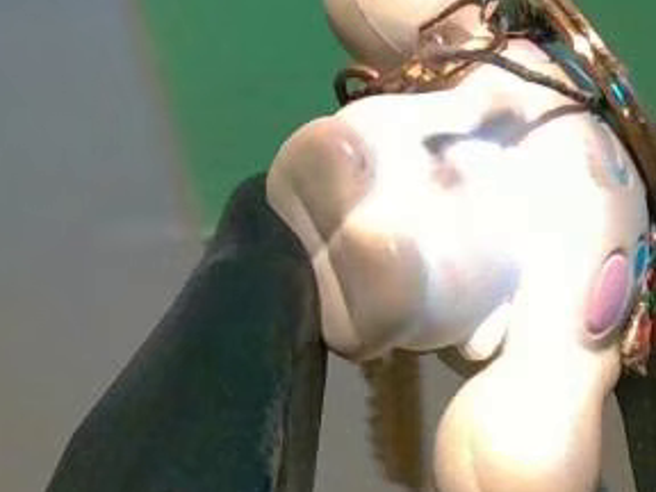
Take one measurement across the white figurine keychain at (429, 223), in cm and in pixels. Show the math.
True span: about 3.6 cm
Edges: (270, 176), (648, 288)
Span in pixels = sqrt((648 - 270)^2 + (288 - 176)^2) = 394 px
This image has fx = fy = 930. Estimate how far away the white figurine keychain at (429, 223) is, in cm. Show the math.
Depth = focal length * true span / span in pixels = 930 * 3.6 / 394 = 8.5 cm
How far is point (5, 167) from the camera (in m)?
0.34
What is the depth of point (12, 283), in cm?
37.1
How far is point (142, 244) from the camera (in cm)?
37.4
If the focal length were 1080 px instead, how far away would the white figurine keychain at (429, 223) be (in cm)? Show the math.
Depth = focal length * true span / span in pixels = 1080 * 3.6 / 394 = 9.9 cm
